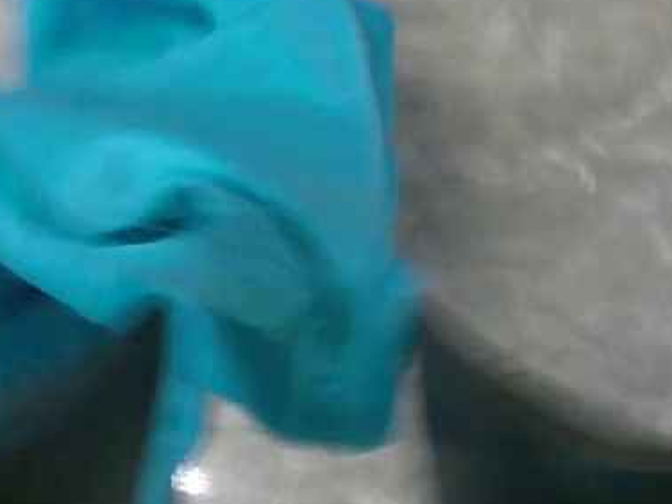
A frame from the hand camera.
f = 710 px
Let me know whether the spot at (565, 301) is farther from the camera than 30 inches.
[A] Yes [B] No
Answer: B
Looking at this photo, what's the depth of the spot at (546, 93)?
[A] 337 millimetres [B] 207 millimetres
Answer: A
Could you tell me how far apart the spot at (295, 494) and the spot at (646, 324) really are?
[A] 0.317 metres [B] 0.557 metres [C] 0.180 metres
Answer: C
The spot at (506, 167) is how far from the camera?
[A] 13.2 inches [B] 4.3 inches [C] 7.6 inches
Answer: A
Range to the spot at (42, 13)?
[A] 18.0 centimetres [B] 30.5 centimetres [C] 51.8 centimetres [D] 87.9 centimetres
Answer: B
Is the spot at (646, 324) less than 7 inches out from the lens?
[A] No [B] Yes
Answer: A
